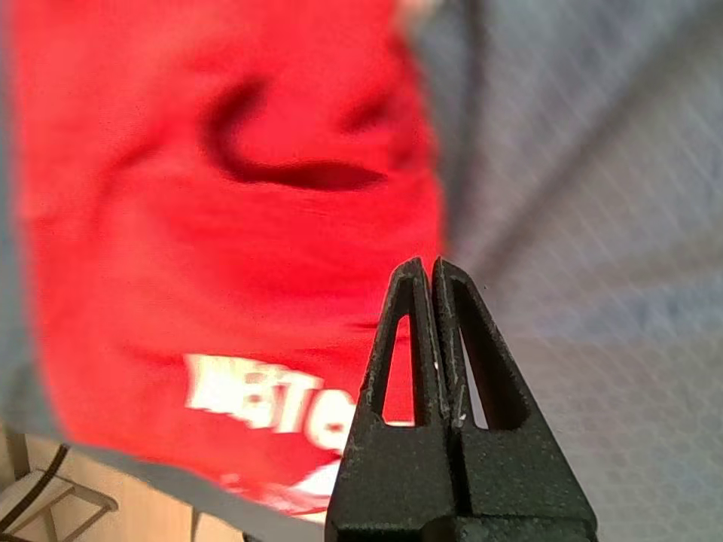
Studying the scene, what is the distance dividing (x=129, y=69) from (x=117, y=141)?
2.6 cm

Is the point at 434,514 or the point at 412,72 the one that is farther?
the point at 412,72

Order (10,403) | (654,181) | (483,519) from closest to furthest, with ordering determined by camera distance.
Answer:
(483,519), (654,181), (10,403)

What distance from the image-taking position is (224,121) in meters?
0.170

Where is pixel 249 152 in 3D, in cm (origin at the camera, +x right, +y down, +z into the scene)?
(-3.9, -4.1, 17.2)

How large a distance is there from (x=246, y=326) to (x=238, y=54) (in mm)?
96

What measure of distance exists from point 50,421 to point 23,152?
199mm

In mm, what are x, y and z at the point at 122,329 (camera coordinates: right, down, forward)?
(-100, 25, 209)

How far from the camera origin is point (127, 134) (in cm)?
17.8

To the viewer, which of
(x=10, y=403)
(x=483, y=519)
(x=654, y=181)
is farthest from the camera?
(x=10, y=403)

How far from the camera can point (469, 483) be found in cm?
7.0

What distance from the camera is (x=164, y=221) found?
18.7cm

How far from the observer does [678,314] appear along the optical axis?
161 mm

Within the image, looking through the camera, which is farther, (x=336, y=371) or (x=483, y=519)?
(x=336, y=371)

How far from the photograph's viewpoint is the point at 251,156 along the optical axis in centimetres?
17.2

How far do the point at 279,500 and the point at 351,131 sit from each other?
150 millimetres

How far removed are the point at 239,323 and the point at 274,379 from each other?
2.6 cm

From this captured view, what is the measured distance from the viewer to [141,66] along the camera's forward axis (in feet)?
0.549

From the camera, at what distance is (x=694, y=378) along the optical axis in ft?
0.532

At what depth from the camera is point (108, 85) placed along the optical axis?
17.4 centimetres

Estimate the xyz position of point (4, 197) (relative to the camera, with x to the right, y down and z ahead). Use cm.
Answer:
(-18.4, -3.8, 26.0)

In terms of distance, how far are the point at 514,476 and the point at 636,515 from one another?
14.4 centimetres

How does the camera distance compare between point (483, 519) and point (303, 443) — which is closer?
point (483, 519)
